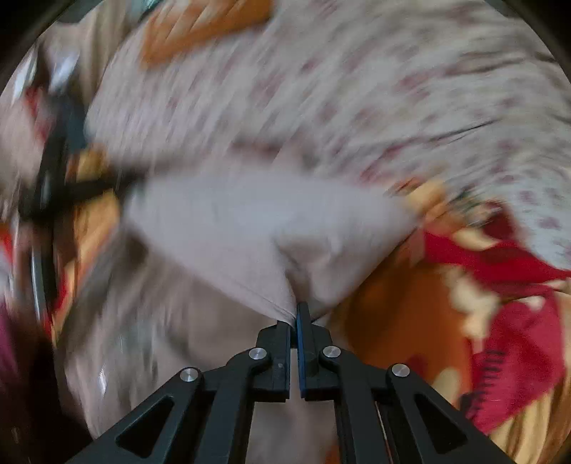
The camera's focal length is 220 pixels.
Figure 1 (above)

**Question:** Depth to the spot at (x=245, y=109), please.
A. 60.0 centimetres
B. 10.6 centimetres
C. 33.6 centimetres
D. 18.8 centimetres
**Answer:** C. 33.6 centimetres

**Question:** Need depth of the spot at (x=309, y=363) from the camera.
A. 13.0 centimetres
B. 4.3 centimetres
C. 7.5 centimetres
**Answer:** C. 7.5 centimetres

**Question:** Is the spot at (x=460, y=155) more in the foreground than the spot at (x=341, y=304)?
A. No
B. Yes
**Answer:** A. No

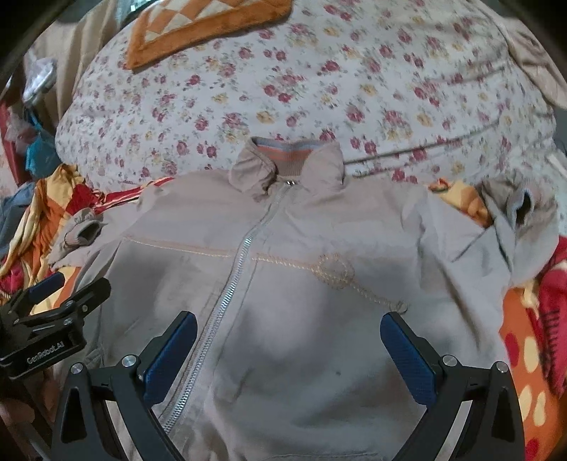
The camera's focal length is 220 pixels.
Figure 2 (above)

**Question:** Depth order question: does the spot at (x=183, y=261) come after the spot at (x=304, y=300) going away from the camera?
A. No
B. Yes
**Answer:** B. Yes

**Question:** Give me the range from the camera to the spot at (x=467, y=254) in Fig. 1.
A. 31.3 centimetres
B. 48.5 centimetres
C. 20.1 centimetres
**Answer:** C. 20.1 centimetres

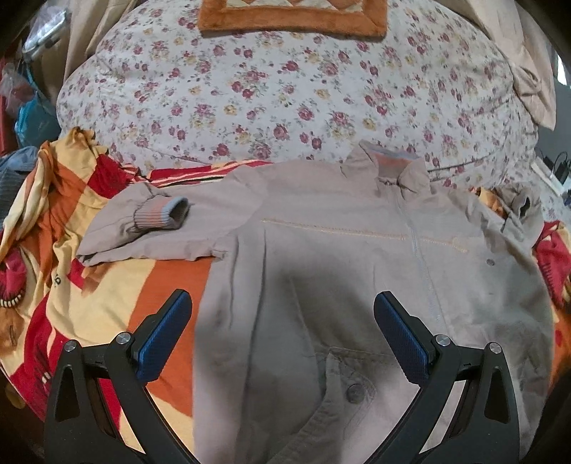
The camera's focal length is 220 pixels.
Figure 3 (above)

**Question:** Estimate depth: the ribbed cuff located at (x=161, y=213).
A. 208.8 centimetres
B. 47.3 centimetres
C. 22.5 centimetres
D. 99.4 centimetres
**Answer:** C. 22.5 centimetres

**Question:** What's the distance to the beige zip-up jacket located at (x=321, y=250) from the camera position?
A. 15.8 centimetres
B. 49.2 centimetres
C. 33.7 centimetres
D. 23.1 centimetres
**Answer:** D. 23.1 centimetres

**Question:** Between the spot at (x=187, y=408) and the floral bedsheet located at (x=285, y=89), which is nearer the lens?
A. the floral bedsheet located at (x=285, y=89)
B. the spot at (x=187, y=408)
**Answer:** B. the spot at (x=187, y=408)

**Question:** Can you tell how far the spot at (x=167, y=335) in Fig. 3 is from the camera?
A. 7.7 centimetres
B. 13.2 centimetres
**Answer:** A. 7.7 centimetres

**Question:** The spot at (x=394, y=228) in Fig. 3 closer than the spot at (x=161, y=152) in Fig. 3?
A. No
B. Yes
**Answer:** B. Yes

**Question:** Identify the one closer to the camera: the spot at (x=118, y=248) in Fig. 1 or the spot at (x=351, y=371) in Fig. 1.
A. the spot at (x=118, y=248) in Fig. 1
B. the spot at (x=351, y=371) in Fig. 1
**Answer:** B. the spot at (x=351, y=371) in Fig. 1

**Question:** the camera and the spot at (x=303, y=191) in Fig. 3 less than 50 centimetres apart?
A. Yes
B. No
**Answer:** A. Yes

